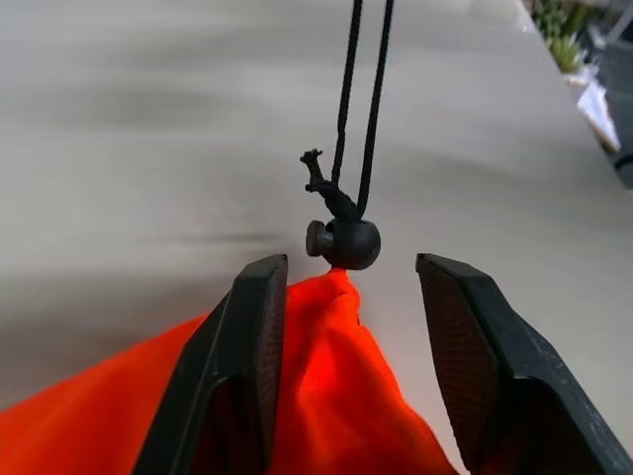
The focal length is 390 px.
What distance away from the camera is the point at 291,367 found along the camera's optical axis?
0.323ft

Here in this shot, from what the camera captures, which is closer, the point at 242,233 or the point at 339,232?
the point at 339,232

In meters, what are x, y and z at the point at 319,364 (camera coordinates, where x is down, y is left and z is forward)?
(0.032, -0.001, 0.099)

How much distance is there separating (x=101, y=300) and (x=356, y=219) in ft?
0.257

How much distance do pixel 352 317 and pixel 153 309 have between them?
0.058m

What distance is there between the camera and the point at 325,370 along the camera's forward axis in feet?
0.320

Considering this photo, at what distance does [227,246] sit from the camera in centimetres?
13.5

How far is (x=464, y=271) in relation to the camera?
84mm

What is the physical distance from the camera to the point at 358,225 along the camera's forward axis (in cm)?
10.9

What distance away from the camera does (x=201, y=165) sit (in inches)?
6.13

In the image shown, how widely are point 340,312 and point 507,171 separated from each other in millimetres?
125

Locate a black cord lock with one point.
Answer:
(346, 243)

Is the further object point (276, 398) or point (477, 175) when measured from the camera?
point (477, 175)

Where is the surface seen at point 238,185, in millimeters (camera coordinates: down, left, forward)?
(-20, 30, 152)

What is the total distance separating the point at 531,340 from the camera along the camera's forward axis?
6.4 cm

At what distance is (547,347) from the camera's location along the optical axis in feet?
0.210

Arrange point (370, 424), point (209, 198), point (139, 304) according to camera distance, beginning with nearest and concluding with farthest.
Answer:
point (370, 424)
point (139, 304)
point (209, 198)
